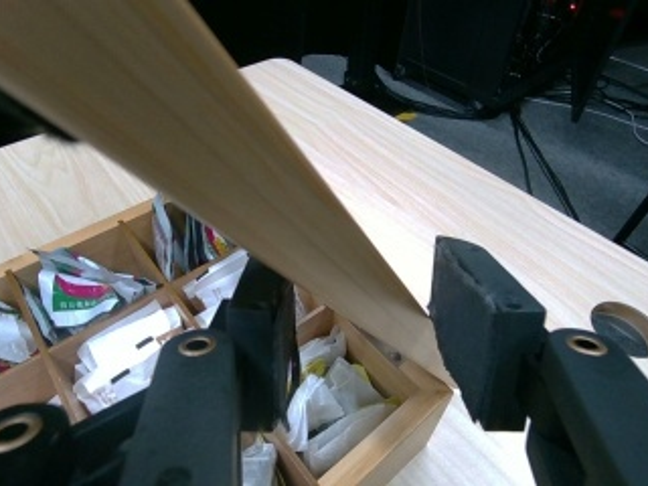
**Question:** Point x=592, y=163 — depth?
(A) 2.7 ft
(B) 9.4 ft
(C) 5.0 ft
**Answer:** C

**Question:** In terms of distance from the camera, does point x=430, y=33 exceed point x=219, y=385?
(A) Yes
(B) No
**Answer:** A

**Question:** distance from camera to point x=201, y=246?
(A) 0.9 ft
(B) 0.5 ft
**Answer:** A

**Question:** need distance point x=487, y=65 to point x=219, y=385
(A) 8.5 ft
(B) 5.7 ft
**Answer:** B

